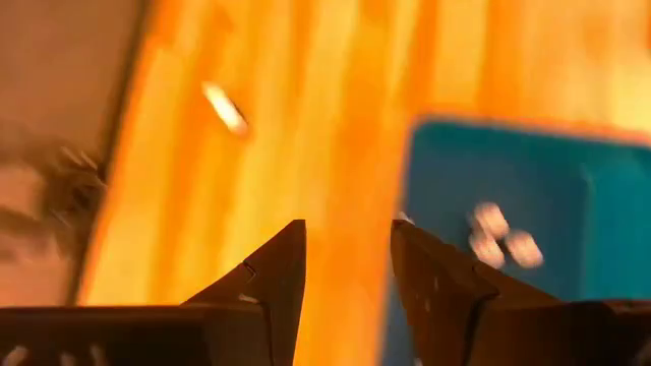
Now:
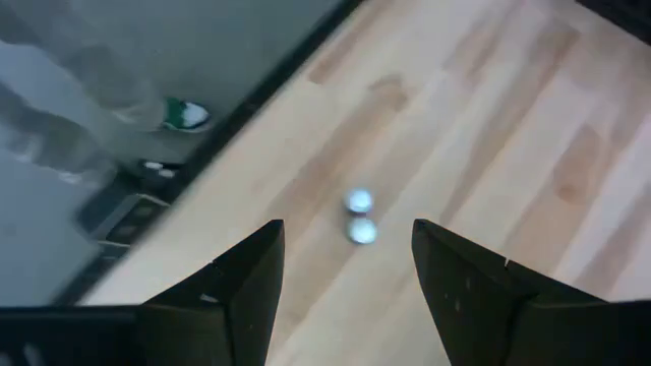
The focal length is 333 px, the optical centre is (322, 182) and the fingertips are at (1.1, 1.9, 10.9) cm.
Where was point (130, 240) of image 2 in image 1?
[90, 223]
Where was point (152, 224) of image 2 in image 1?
[102, 206]
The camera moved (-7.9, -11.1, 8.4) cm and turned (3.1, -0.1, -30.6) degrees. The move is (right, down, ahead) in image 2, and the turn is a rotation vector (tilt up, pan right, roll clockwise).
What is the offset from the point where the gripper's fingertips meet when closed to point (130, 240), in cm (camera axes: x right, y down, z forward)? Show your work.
In image 1: (90, 223)
Lens distortion: small
Corrected for the turn = (90, 223) rotated by (-3.1, 0.1, 30.6) degrees = (98, 117)
Disparity in y = 117 − 240 = -123 px
Pixels from centre = 117 − 182 = -65 px
Depth = (focal length × move down − pixels from centre × move ahead) / disparity = (333 × (-11.1) − (-65) × 8.4) / (-123) = (-3696.3 − (-546)) / (-123) = -3150.3 / (-123) = 25.6 cm
Right of the camera = (x − centre x) × depth / focal length = (130 − 322) × 25.6 / 333 = -14.8 cm
Down from the camera = (y − centre y) × depth / focal length = (240 − 182) × 25.6 / 333 = 4.5 cm
From the fingertips = (right, down, depth) − fingertips = (-14.8, 4.5, 25.6) − (1.1, 1.9, 10.9) = (-15.9, 2.6, 14.7) cm
Would the fingertips close on that exact spot? no
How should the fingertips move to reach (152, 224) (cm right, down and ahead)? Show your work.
In image 1: (102, 206)
Lens distortion: small
Corrected for the turn = (102, 206) rotated by (-3.1, 0.1, 30.6) degrees = (117, 108)
Disparity in y = 108 − 224 = -116 px
Pixels from centre = 108 − 182 = -74 px
Depth = (focal length × move down − pixels from centre × move ahead) / disparity = (333 × (-11.1) − (-74) × 8.4) / (-116) = (-3696.3 − (-621.6)) / (-116) = -3074.7 / (-116) = 26.5 cm
Right of the camera = (x − centre x) × depth / focal length = (152 − 322) × 26.5 / 333 = -13.5 cm
Down from the camera = (y − centre y) × depth / focal length = (224 − 182) × 26.5 / 333 = 3.3 cm
From the fingertips = (right, down, depth) − fingertips = (-13.5, 3.3, 26.5) − (1.1, 1.9, 10.9) = (-14.6, 1.4, 15.6) cm
Would the fingertips close on that exact spot? no
